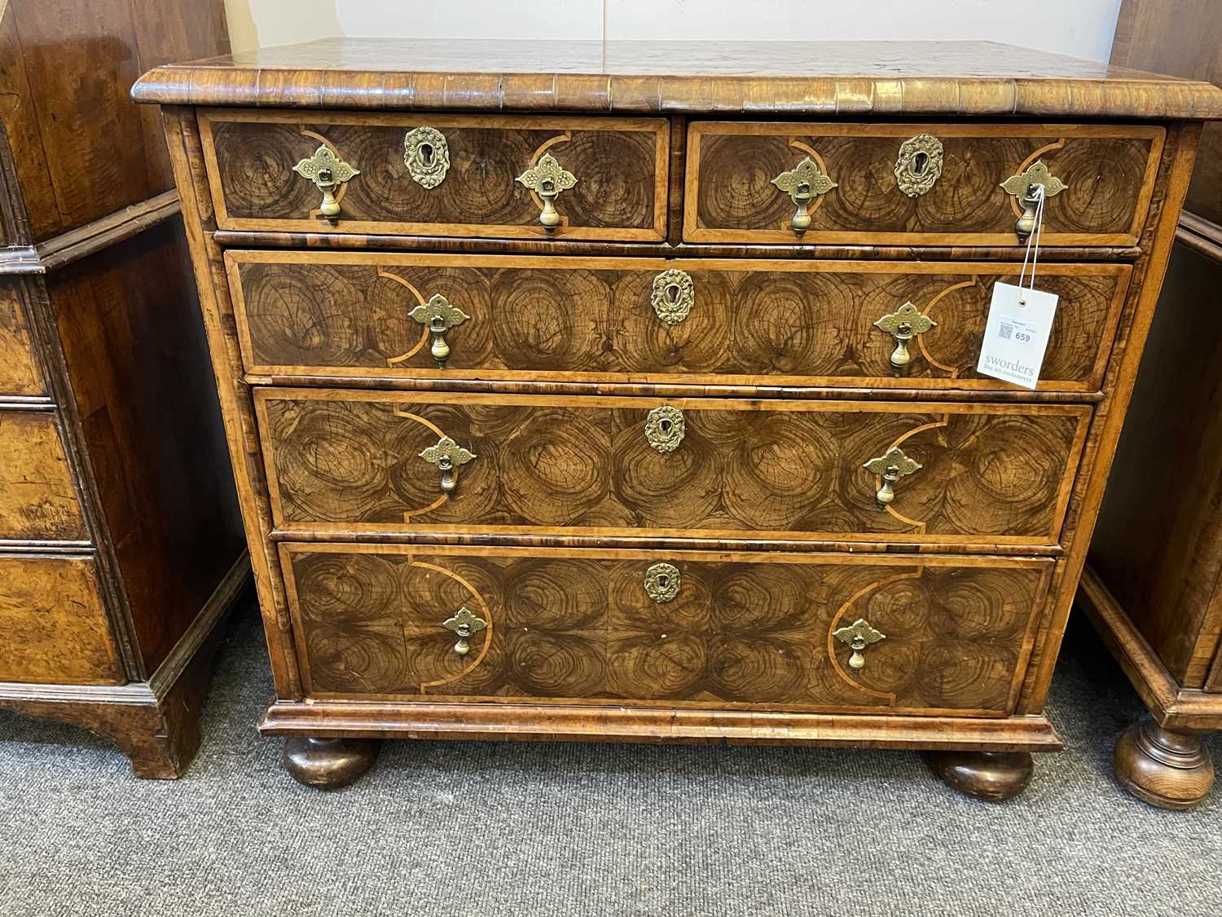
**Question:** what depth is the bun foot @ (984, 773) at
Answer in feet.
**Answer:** Looks like 5 feet.

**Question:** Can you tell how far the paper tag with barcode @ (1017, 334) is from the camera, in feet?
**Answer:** The camera is 4 feet from the paper tag with barcode @ (1017, 334).

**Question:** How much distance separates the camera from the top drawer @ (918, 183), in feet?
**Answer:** Maybe 4 feet.

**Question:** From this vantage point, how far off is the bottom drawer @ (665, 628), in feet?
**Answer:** Roughly 5 feet from the viewpoint.

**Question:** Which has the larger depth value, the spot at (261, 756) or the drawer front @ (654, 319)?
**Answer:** The spot at (261, 756), it's more distant.

